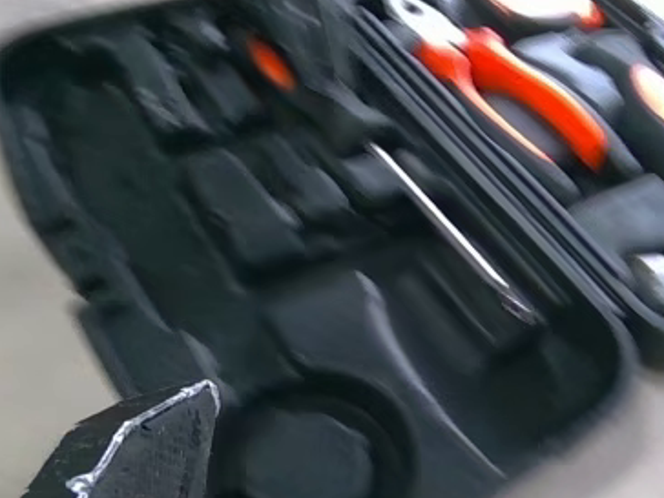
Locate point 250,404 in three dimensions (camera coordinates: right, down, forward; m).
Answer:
(-0.022, 0.043, 0.202)

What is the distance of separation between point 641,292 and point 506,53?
4.76 inches

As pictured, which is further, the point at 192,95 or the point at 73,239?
the point at 192,95

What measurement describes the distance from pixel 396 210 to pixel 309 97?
0.197 feet

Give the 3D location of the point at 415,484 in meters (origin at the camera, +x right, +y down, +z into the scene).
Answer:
(0.021, 0.061, 0.181)

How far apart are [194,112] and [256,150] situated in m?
0.031

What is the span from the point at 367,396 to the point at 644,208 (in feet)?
0.410

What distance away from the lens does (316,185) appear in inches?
9.97

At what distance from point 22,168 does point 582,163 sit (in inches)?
7.82

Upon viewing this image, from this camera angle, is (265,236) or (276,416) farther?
(265,236)

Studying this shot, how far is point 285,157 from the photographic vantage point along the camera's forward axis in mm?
263

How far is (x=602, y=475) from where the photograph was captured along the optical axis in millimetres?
205

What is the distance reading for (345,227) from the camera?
0.808 ft

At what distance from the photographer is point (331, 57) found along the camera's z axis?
27.7 cm

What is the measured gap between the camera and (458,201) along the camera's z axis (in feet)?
0.816

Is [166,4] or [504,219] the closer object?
[504,219]

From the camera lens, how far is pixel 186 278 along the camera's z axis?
0.234 metres

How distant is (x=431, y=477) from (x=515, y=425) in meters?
0.034

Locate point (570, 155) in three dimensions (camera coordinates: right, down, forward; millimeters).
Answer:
(92, -36, 276)

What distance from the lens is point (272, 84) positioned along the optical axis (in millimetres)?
289

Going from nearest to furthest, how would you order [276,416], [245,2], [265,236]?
1. [276,416]
2. [265,236]
3. [245,2]

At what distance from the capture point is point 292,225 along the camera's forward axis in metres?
0.243

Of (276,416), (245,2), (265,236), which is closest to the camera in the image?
(276,416)
